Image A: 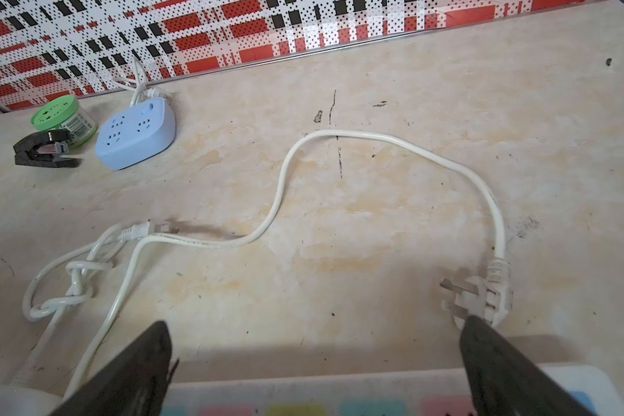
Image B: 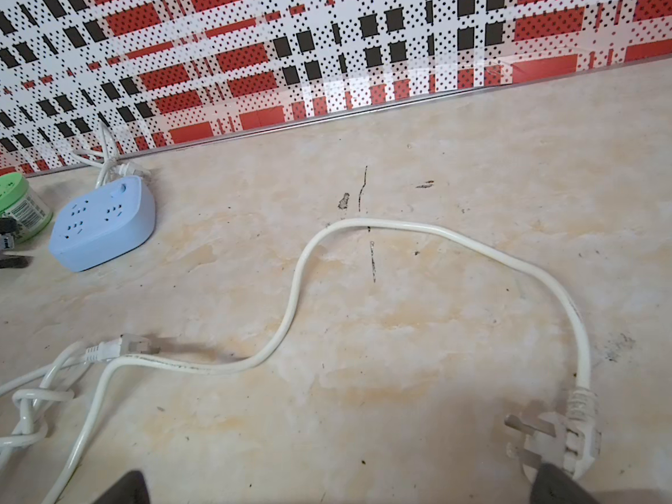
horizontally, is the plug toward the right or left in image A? Right
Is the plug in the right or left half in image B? Right
